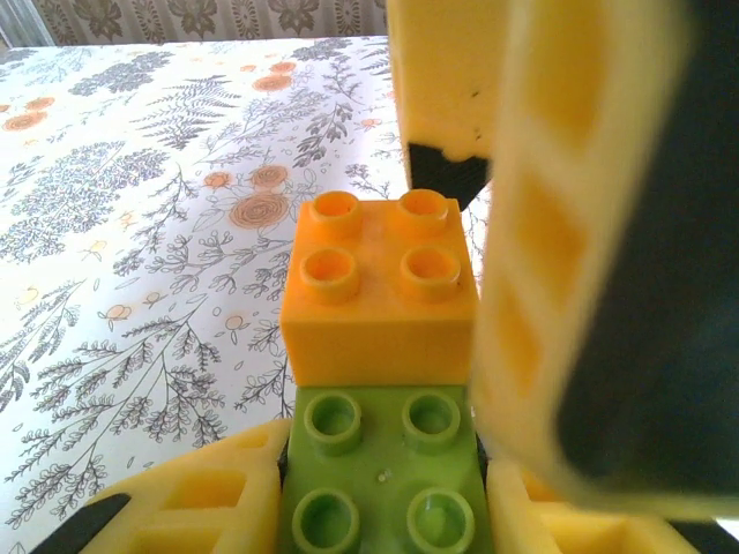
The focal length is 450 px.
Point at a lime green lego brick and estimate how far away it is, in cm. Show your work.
Location: (383, 479)
Edge pixels: (288, 470), (479, 470)
Size in pixels = 479 - 288 = 191 px
Actual size ≈ 3.0 cm
Distance from the camera = focal length × actual size / size in pixels = 450 × 3.0 / 191 = 7.1 cm
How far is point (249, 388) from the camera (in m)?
0.206
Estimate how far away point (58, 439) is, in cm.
19.3
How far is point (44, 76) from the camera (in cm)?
51.2
